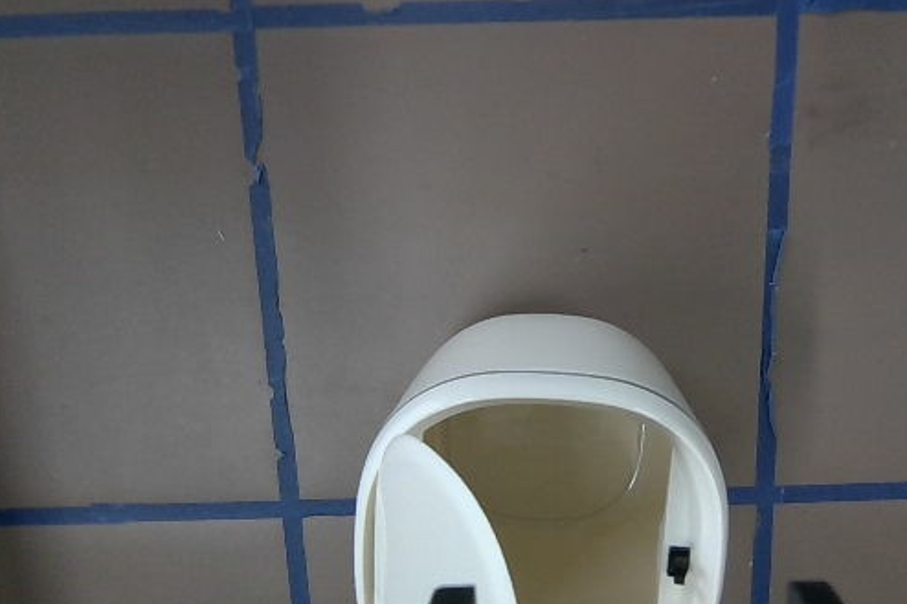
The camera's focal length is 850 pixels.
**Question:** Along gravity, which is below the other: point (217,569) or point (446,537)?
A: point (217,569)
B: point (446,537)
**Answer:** A: point (217,569)

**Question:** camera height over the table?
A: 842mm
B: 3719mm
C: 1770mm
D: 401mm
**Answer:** D: 401mm

